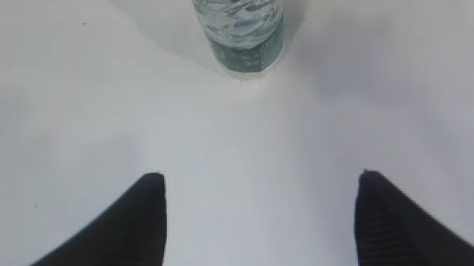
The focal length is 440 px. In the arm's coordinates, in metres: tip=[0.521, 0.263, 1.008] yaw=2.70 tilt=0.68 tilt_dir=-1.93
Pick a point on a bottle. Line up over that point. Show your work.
Bottle: at (236, 5)
Spot straight below the gripper: (275, 218)
Error right in the picture ≈ -0.019 m
Error up in the picture ≈ 0.116 m
Picture right, in the arm's axes = (cos(yaw), sin(yaw)) = (cos(2.70), sin(2.70)) = (-0.904, 0.427)
Picture up, in the arm's axes = (-sin(yaw), cos(yaw)) = (-0.427, -0.904)
Move = error right × picture right + error up × picture up = -0.019 × (-0.904, 0.427) + 0.116 × (-0.427, -0.904) = (-0.032, -0.113) m
New position = tip + move = (0.521, 0.263) + (-0.032, -0.113) = (0.489, 0.150) m
Distance to move = √((-0.032)² + (-0.113)²) = 0.117 m
Lined up already (within 0.02 m)? 0.117 ≥ 0.02, so no
